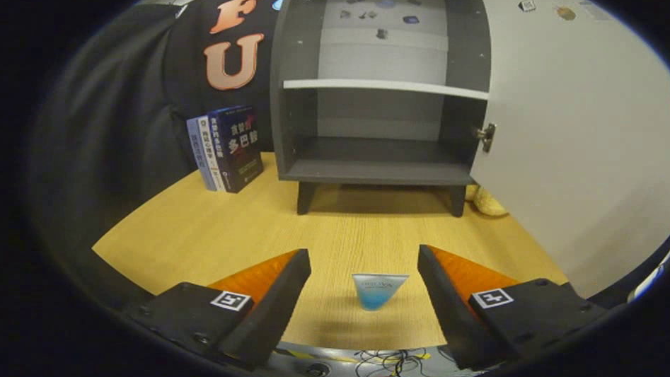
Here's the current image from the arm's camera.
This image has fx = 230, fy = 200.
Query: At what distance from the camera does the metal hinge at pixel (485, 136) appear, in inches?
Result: 13.4
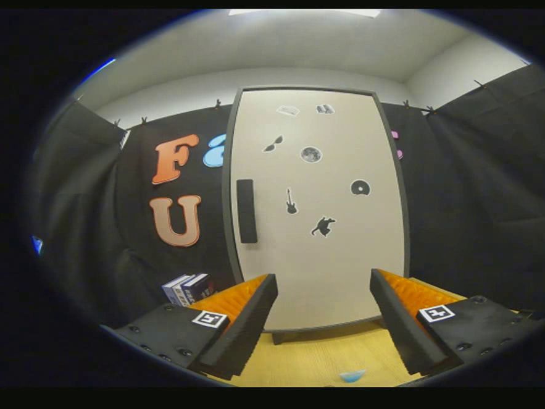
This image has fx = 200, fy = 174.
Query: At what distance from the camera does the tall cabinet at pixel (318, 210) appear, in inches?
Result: 15.4
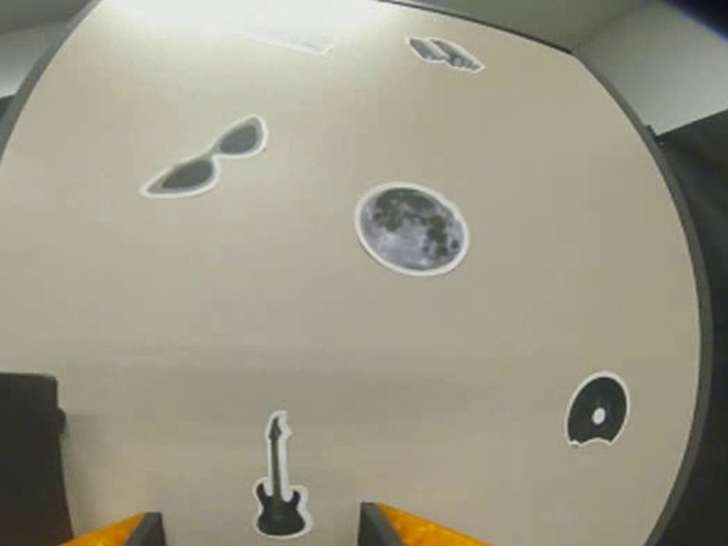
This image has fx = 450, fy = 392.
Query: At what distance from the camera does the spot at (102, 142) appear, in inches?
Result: 6.4
